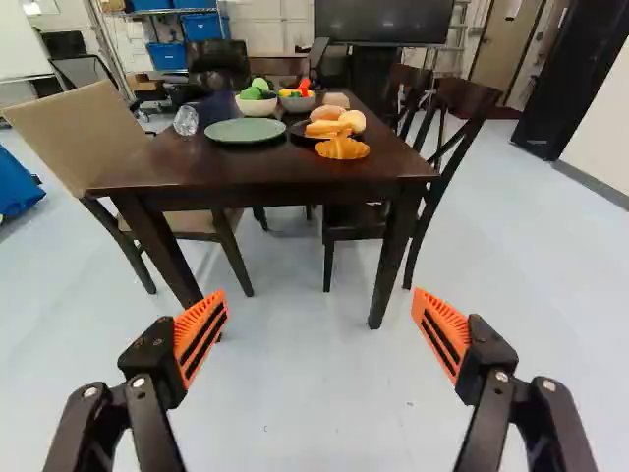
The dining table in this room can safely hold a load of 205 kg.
What distance separates point x=367, y=208 from the camera? -> I'd estimate 100.9 centimeters.
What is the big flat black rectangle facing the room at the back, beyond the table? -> It is a large display screen, like a television.
What's the camera's distance to point x=454, y=275? -> Roughly 128.3 centimeters from the viewpoint.
Tell me the distance between the camera and the croissant @ x=343, y=147. -> It's 59.6 centimeters away.
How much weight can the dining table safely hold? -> 205 kg
How far from the camera would you say point x=266, y=95 is? -> I'd say 86.6 centimeters.
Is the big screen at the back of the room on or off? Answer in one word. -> Off
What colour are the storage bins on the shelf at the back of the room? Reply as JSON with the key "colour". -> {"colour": "blue"}
